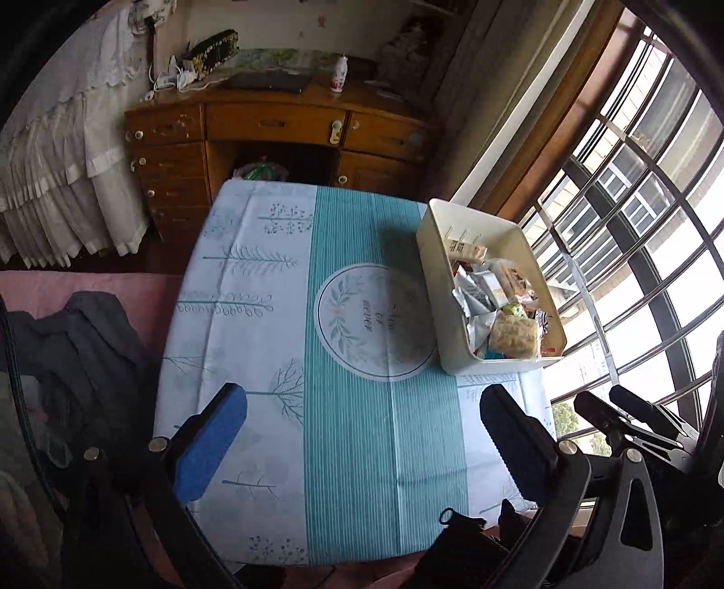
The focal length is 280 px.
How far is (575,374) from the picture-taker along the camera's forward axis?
22.62 inches

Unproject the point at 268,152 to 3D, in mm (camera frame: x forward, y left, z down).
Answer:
(1179, 456, -773)

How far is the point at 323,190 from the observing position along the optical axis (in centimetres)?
55.3

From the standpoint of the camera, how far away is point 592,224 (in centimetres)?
53.4

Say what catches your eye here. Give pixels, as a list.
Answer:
- white frilled cloth [58, 150]

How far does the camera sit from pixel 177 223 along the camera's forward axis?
104.8cm

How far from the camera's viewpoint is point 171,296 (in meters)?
0.479

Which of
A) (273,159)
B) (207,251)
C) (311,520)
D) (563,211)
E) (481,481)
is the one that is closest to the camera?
(311,520)

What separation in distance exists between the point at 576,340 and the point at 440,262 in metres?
0.512

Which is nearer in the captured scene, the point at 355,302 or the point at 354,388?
the point at 354,388

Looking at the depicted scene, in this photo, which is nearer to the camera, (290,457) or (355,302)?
(290,457)

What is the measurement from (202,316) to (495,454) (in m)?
0.491

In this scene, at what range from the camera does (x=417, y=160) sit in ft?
3.024

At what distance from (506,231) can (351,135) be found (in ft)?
2.003

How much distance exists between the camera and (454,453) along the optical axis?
0.346m

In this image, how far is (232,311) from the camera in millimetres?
374

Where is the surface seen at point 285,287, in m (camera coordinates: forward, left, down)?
(0.415, 0.115, -0.031)

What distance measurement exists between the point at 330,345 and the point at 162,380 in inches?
9.69
